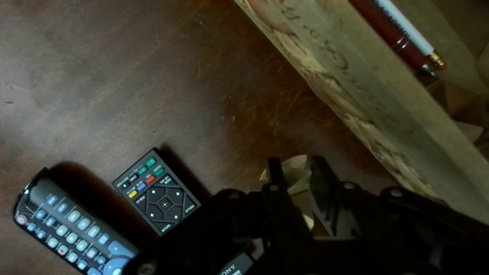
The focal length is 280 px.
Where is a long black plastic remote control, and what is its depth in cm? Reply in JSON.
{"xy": [72, 228], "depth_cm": 21.7}
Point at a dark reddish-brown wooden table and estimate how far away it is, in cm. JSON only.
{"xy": [115, 76], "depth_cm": 22.8}
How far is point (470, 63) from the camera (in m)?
0.216
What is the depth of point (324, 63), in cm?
15.2
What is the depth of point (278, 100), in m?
0.230
